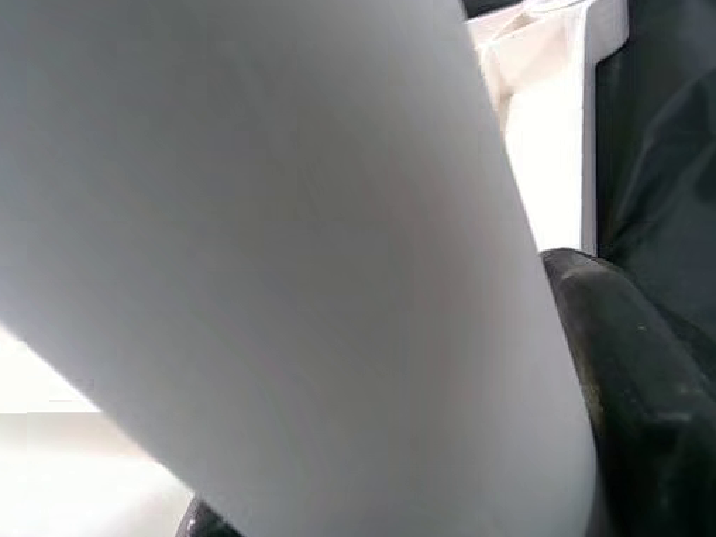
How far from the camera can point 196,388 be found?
5.6 centimetres

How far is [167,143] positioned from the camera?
0.049 m

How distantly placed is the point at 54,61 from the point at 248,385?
0.105 ft

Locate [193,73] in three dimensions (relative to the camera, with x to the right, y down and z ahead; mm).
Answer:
(-13, -16, 48)

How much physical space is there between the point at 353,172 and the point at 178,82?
1.6 cm

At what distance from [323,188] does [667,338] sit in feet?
0.134

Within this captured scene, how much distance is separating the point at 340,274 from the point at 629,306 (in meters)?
0.035

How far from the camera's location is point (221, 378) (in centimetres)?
5.6

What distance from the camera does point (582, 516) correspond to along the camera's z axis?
58 mm

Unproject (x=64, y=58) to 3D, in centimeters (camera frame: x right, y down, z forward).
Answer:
(-2.2, -1.6, 4.5)

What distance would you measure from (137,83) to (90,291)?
0.061 feet

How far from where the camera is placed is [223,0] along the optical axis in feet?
0.152

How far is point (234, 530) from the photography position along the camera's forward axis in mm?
63

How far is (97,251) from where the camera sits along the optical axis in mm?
51

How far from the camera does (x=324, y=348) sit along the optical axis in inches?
2.21

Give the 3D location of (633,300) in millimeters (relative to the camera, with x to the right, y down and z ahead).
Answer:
(33, 4, 66)

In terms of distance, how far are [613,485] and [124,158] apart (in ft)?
0.189

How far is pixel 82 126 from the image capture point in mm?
47
